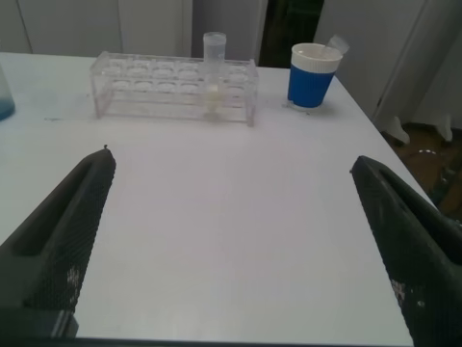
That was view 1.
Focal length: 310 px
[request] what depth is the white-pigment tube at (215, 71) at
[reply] 18.1 inches
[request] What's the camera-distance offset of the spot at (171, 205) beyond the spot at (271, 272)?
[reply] 1.9 inches
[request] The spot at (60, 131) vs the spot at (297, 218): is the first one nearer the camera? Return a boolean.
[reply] false
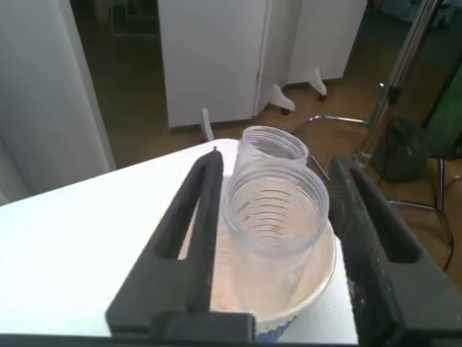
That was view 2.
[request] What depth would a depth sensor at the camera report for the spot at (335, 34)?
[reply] 64.5 inches
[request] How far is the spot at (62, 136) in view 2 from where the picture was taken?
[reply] 34.9 inches
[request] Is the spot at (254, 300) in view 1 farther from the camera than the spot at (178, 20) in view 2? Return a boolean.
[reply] false
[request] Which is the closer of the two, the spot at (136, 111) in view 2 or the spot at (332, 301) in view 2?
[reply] the spot at (332, 301) in view 2
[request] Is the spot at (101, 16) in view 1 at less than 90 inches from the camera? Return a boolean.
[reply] true
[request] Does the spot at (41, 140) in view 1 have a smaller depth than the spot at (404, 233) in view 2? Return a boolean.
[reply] false
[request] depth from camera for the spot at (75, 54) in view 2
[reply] 28.3 inches
